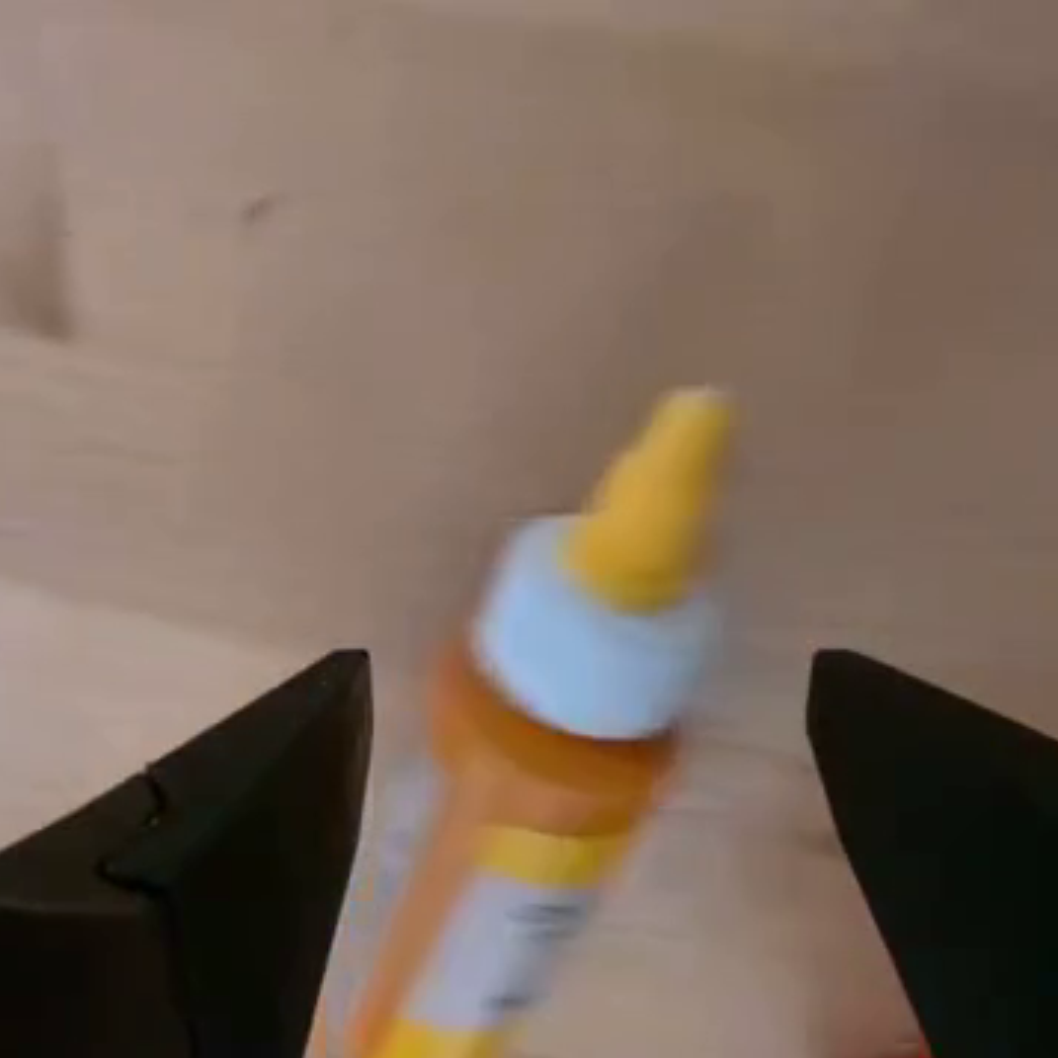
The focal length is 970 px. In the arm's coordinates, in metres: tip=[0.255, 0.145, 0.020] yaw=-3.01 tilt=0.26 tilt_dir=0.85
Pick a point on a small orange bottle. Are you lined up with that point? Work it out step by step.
Small orange bottle: pixel (561, 712)
Going straight down, the gripper lands at: (608, 674)
Offset right in the picture ≈ -0.005 m
Offset up in the picture ≈ -0.005 m
Picture right, in the arm's axes = (cos(yaw), sin(yaw)) = (cos(-3.01), sin(-3.01)) = (-0.991, -0.131)
Picture up, in the arm's axes = (-sin(yaw), cos(yaw)) = (0.131, -0.991)
Move = offset right × picture right + offset up × picture up = -0.005 × (-0.991, -0.131) + (-0.005) × (0.131, -0.991) = (0.004, 0.006) m
Target = tip + move = (0.255, 0.145) + (0.004, 0.006) = (0.259, 0.151) m
Distance to move = √(0.004² + 0.006²) = 0.007 m
Lined up (within 0.02 m)? 0.007 < 0.02, so yes
